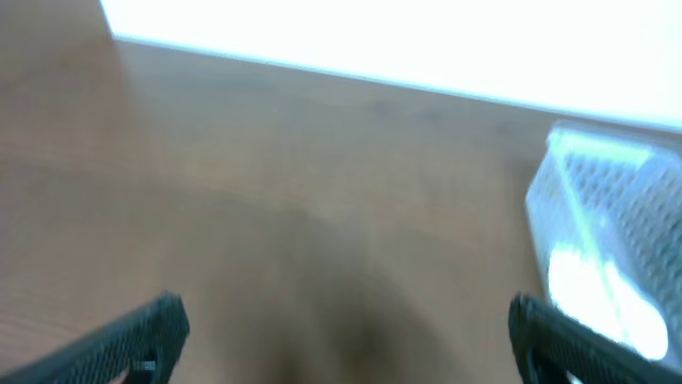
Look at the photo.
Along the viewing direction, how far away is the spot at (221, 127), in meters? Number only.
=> 0.469
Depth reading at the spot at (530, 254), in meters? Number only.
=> 0.359
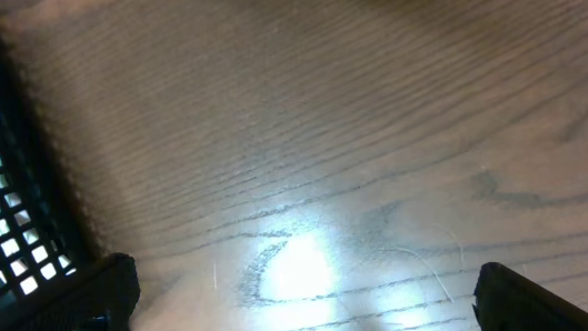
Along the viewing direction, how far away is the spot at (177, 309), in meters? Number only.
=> 0.270
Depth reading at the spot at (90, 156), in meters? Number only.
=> 0.248
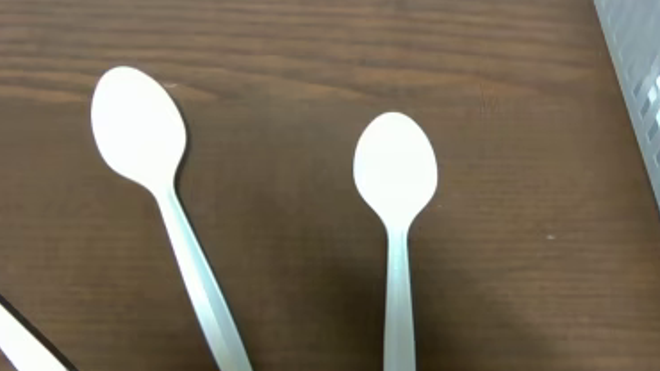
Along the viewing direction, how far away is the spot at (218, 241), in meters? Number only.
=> 0.243
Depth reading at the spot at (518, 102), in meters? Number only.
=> 0.285
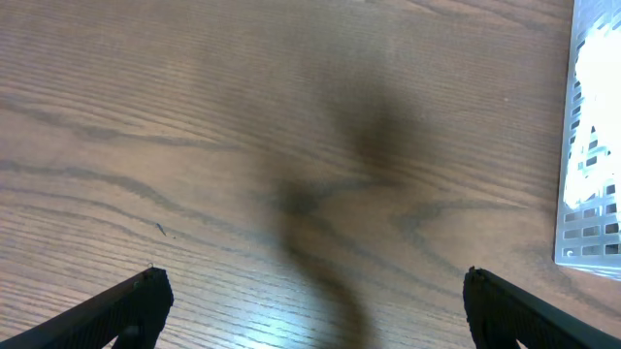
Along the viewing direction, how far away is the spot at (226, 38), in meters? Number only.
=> 0.313
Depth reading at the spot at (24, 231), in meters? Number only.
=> 0.268
